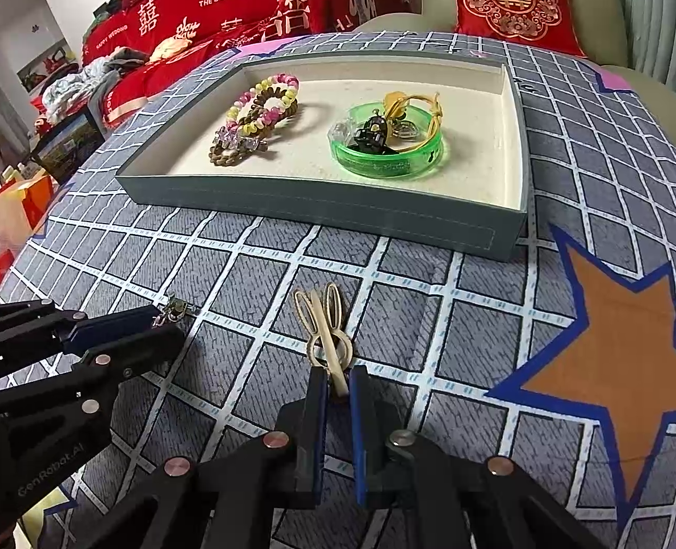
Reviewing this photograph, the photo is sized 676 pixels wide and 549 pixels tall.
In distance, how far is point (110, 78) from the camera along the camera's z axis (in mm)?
1191

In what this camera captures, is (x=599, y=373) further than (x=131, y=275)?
No

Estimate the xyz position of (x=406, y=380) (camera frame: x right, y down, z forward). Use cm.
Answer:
(2.8, 4.3, 12.2)

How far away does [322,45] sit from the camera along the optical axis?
390 millimetres

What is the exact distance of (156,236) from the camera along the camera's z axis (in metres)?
0.20

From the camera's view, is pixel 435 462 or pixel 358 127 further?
pixel 358 127

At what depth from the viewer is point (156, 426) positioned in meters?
0.13

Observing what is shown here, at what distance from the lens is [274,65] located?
0.985ft

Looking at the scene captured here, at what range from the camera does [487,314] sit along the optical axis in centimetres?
13.1

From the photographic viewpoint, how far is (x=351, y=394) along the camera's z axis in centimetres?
9.8

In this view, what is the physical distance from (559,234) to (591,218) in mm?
35

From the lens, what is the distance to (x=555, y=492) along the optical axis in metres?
0.08

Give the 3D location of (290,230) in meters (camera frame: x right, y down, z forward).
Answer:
(-0.027, -0.025, 0.181)

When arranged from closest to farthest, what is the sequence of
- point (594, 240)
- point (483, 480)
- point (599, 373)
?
point (483, 480) → point (599, 373) → point (594, 240)

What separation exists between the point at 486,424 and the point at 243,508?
9.6 cm

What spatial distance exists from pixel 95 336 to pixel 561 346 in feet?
0.72

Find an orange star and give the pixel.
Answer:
(620, 358)

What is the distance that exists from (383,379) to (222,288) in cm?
9.7
